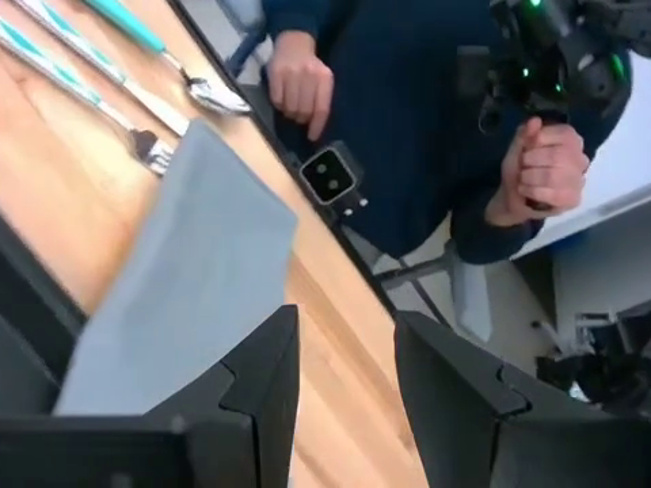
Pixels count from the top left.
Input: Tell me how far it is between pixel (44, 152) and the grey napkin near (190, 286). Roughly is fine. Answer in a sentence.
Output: The actual distance between pixel (44, 152) and the grey napkin near (190, 286) is close to 14 cm.
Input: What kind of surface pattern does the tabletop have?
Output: Light wood grain
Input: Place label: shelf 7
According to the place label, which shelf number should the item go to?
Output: The item should go to shelf 7.
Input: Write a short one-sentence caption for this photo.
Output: A robot gripper reaches over a wooden surface with cutlery and a folded cloth while a person sits nearby.
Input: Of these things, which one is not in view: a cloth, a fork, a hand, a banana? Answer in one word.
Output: Banana
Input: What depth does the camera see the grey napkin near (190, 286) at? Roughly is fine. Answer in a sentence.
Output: Measured from the camera, the grey napkin near (190, 286) is 29 cm away.
